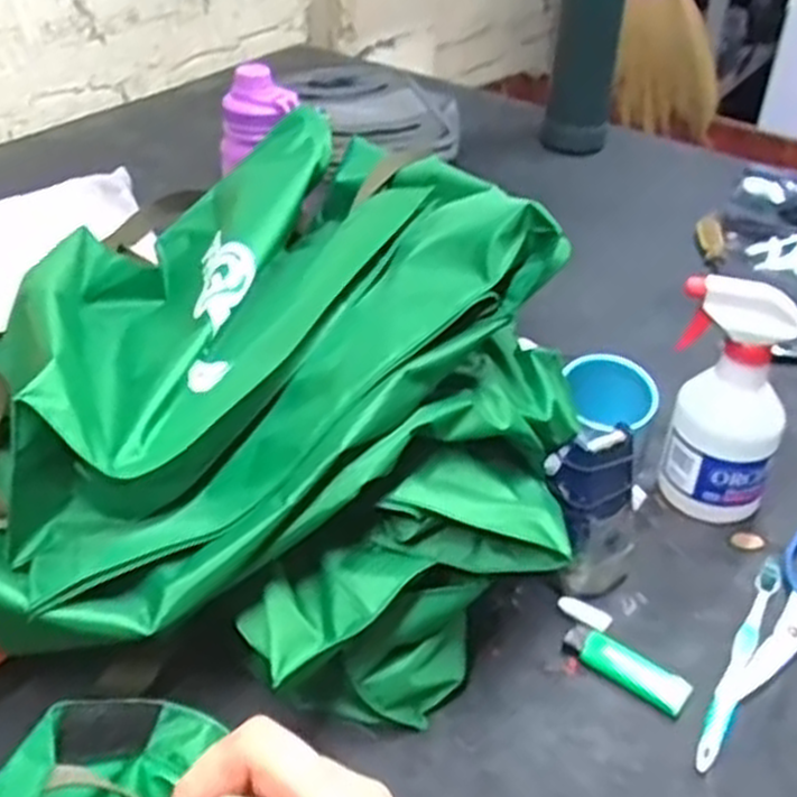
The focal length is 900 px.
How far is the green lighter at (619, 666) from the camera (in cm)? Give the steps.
Edges: (567, 631), (685, 703)
True size ≈ 8.7 cm
Size in the image = sqrt((685 - 567)^2 + (703 - 631)^2) = 138 px
Distance from the camera = focal length * true size / size in the image = 900 * 8.7 / 138 = 56.7 cm
